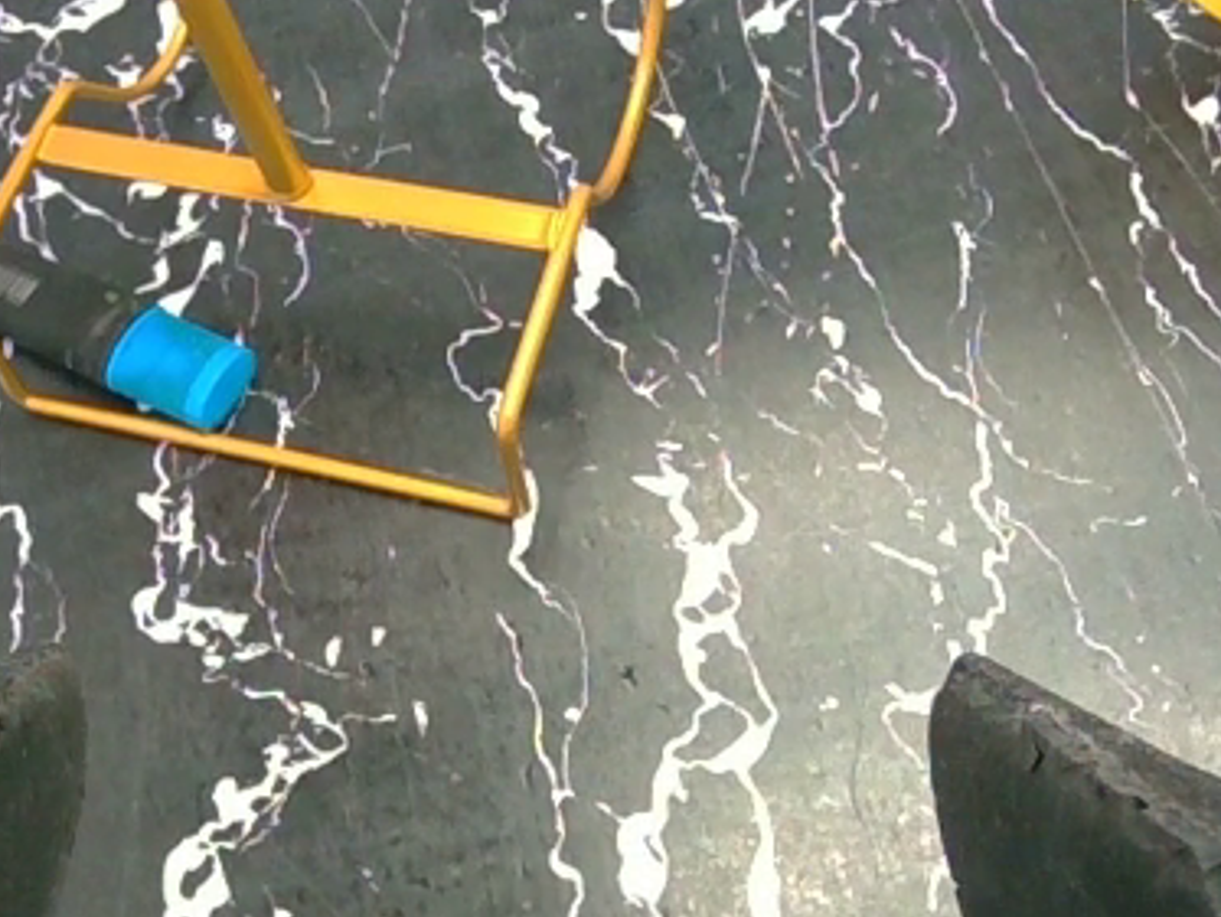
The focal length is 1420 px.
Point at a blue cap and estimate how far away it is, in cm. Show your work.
Location: (181, 370)
Edge pixels: (115, 342), (241, 396)
Span in pixels = √((241 − 115)² + (396 − 342)²) = 137 px
Physical span ≈ 3.8 cm
Depth = focal length × physical span ÷ span in pixels = 1420 × 3.8 ÷ 137 = 39.4 cm
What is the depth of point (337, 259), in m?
0.402
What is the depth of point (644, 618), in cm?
34.7
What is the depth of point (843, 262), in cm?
38.2
